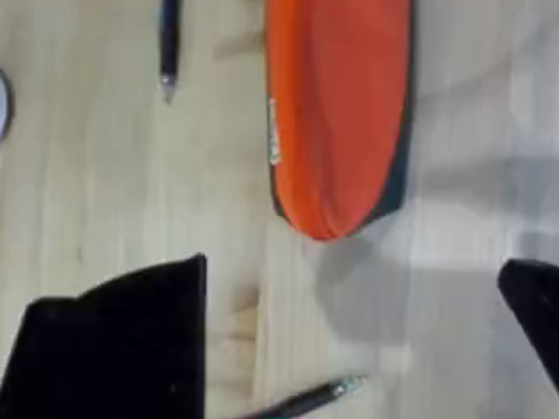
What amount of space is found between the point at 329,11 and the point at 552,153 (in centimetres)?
14.2

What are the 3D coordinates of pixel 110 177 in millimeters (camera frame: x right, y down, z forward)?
(-123, -24, 464)

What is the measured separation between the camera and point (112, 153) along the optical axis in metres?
0.464

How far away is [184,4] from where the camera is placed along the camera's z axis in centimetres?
44.9

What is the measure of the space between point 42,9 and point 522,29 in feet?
1.120

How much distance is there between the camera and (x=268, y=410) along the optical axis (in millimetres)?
413

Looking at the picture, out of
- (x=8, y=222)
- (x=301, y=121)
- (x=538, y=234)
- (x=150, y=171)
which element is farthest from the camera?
(x=8, y=222)

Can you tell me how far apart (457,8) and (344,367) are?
218mm

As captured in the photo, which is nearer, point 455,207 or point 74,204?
point 455,207

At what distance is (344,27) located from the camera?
332 millimetres

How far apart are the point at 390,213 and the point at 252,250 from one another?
0.302 ft

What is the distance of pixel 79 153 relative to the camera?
47.5 cm

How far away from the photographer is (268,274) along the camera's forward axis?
16.45 inches

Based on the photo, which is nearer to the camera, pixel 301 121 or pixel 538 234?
pixel 301 121

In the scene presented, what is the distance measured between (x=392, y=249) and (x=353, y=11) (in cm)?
13.8

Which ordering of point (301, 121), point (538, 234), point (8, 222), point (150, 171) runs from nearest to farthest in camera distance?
point (301, 121)
point (538, 234)
point (150, 171)
point (8, 222)

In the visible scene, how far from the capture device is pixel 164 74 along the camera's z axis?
0.442m

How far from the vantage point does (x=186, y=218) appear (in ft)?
1.446

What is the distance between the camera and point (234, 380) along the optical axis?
422mm

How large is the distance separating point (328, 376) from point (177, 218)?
0.144 metres

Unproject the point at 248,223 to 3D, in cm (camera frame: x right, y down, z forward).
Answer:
(-2.0, 0.9, 42.4)

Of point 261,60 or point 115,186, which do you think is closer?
point 261,60

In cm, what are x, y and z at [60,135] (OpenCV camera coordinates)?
(-16.6, -5.6, 48.2)
